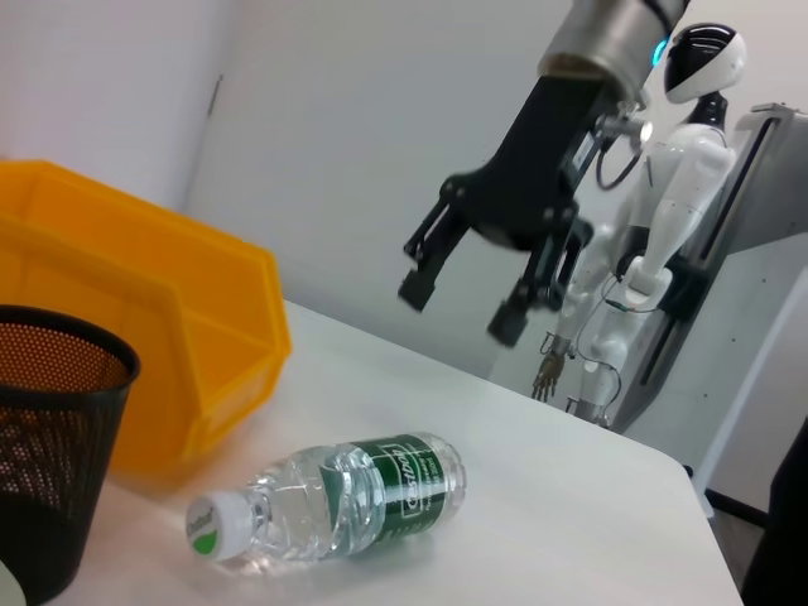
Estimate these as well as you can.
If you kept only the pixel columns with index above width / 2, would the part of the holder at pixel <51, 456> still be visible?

no

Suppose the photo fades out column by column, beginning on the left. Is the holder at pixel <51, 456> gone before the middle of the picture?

yes

